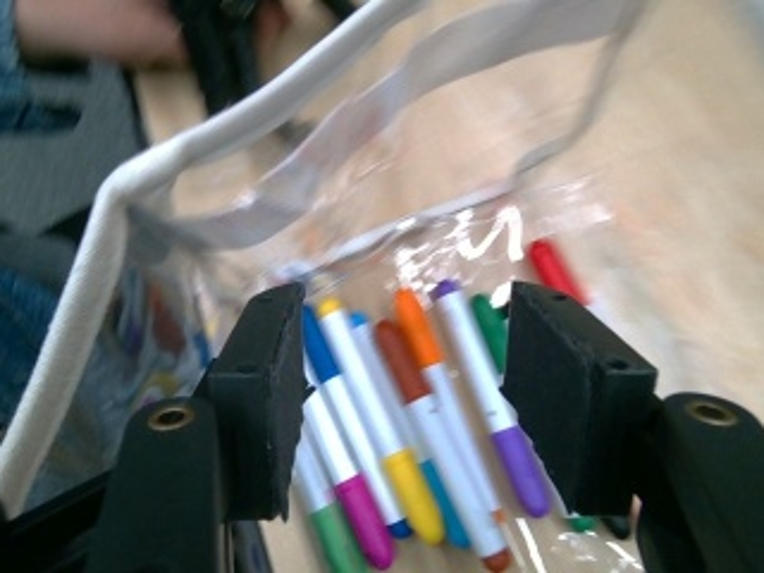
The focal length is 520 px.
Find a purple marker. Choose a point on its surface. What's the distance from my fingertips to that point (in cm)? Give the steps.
Where the fingertips would meet: at (403, 316), depth ~ 11.2 cm
Purple marker: at (519, 459), depth ~ 27.1 cm
Forward = object depth - fingertip depth = 27.1 - 11.2 = 15.9 cm
Right of the fingertips ~ 7.4 cm
Down from the fingertips ~ 8.4 cm
Total distance = sqrt(forward**2 + right**2 + down**2) = sqrt(15.9**2 + 7.4**2 + 8.4**2) = 19.4 cm
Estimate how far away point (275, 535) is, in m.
0.27
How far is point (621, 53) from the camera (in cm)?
36.4
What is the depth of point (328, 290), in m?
0.31
